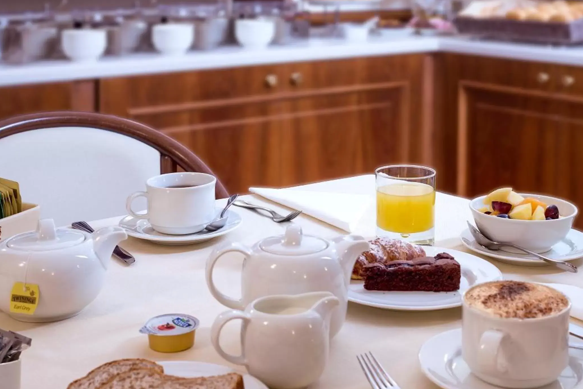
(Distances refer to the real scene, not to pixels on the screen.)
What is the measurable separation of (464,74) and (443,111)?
0.18 metres

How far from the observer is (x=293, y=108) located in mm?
3051

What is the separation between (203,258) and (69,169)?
50cm

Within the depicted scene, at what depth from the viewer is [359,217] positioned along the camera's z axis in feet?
4.41

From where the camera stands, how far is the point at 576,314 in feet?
3.13

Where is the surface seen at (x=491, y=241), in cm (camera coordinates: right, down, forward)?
(26, 6, 117)

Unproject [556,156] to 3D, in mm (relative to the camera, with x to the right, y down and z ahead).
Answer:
(894, -127, 2991)

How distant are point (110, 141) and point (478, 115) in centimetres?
196

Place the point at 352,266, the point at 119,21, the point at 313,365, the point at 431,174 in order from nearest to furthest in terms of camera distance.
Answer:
the point at 313,365 → the point at 352,266 → the point at 431,174 → the point at 119,21

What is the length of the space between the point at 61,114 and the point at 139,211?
0.32 meters

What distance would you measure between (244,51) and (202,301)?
6.59ft

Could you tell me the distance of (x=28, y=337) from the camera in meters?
0.85

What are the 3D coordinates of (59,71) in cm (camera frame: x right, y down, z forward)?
(-66, -35, 255)

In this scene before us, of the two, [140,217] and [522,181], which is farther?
[522,181]

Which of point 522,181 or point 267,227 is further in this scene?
point 522,181

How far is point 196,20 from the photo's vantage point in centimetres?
307

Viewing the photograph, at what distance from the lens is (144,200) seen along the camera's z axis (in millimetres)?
1501

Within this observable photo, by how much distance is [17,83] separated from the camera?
2.49 metres

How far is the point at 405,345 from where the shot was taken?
892 millimetres

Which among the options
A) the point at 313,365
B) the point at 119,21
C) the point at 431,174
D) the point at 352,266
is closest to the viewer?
the point at 313,365

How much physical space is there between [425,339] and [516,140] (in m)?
2.33

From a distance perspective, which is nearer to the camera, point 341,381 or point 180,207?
point 341,381

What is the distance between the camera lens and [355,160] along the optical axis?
3.26 m
